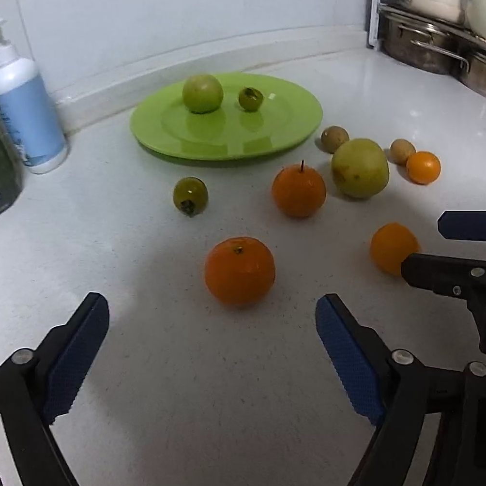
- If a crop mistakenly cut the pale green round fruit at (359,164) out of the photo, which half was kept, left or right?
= left
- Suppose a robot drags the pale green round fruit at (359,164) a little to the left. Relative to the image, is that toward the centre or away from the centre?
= toward the centre
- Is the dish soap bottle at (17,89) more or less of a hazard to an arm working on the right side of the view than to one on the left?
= less
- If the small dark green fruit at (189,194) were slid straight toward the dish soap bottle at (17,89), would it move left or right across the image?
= left
